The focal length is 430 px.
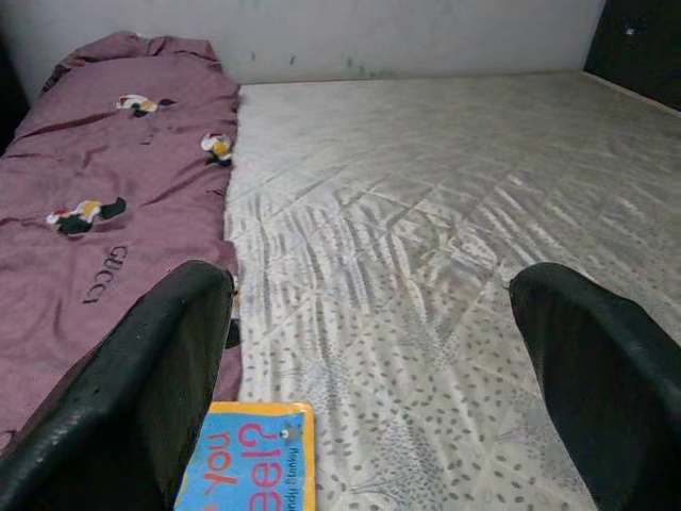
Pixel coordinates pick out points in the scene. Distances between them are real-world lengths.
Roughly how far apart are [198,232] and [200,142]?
1.023 ft

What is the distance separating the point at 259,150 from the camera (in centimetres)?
93.9

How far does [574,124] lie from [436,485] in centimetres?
101.9

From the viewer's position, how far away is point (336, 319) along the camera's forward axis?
552 mm

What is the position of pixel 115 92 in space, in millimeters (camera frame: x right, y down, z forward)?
(-538, -380, 1032)

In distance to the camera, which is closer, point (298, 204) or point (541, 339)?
point (541, 339)

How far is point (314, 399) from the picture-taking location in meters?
0.461

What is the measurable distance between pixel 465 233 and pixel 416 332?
0.238m

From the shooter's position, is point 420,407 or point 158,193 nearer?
point 420,407

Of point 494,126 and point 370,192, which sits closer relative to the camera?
point 370,192

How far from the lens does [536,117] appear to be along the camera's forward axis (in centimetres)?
112.5

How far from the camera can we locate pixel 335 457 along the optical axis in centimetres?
41.2

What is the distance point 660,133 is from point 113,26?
142.7cm

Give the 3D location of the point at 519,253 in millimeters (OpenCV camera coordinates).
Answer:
(274, 4, 662)

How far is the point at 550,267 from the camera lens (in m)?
0.094

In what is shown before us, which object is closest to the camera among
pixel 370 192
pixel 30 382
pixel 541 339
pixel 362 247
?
pixel 541 339

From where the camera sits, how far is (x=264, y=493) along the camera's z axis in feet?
1.209

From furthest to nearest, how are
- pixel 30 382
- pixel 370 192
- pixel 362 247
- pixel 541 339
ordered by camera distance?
pixel 370 192, pixel 362 247, pixel 30 382, pixel 541 339

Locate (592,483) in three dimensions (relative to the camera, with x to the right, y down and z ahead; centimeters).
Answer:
(4.4, 4.1, 7.6)

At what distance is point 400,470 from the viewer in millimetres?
402

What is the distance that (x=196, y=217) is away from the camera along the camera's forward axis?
0.681 metres

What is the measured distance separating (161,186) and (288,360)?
17.02 inches

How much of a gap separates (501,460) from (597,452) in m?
0.389
